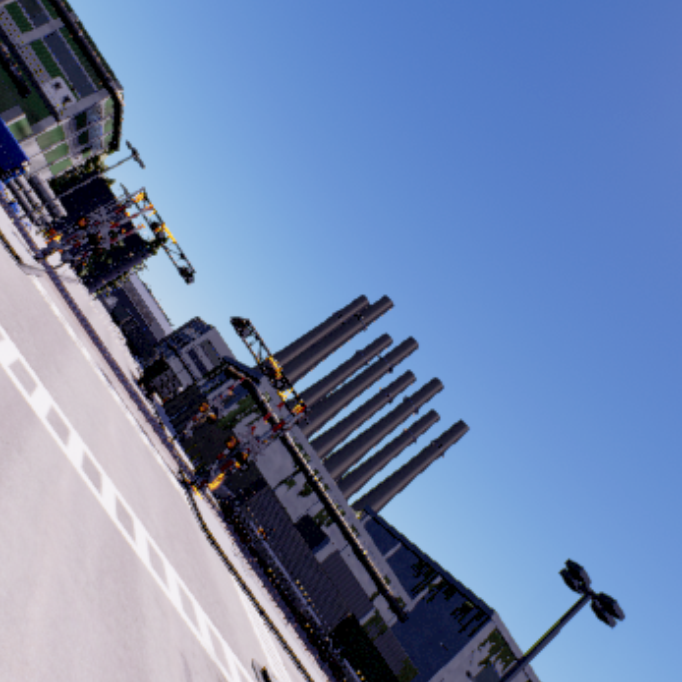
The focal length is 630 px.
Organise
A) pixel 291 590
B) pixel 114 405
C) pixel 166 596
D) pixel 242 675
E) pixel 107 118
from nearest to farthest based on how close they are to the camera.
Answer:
pixel 166 596 → pixel 242 675 → pixel 114 405 → pixel 291 590 → pixel 107 118

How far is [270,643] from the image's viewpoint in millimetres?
29293

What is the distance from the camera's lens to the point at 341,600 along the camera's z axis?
5195 cm

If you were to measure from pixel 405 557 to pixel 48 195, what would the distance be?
61.7 m

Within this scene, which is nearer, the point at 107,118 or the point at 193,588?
the point at 193,588

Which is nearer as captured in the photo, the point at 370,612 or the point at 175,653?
the point at 175,653

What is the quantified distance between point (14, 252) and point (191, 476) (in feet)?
72.2

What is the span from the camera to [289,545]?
50152 mm

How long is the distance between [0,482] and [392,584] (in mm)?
69822

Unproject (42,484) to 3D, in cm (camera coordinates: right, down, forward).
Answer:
(-508, 235, 1074)

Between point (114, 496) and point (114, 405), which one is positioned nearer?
point (114, 496)

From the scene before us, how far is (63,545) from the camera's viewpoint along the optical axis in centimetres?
990

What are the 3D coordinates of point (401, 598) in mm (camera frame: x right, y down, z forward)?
(6305, 27530, 73437)

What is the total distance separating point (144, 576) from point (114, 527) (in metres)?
1.20

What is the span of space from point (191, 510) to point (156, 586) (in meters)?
19.9

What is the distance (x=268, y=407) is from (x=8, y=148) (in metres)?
34.4

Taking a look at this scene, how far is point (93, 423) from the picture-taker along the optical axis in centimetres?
2020

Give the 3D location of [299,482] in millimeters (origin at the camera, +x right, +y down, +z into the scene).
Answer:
(-4658, 14444, 68708)

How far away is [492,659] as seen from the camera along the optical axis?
2640 inches

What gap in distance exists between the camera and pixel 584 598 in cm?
2250

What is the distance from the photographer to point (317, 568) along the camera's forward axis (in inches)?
2011

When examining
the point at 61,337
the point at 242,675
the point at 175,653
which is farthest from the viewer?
the point at 61,337

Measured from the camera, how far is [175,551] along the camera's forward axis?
20079 millimetres
